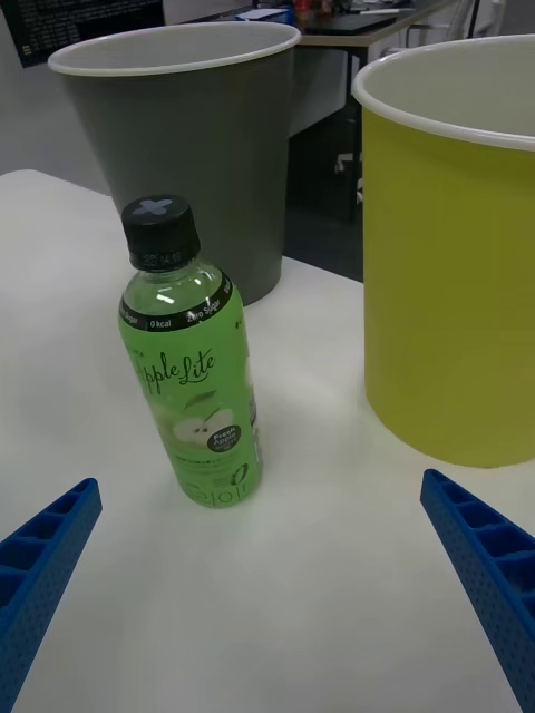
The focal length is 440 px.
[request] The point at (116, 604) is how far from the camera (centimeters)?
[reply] 26.5 cm
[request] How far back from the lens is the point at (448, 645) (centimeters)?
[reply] 23.8 cm
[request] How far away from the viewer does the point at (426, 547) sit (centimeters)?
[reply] 27.6 cm
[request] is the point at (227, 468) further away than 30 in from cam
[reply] nope
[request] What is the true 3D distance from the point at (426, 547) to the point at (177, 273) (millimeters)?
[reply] 227 mm
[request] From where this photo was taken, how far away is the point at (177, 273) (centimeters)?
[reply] 19.4 cm
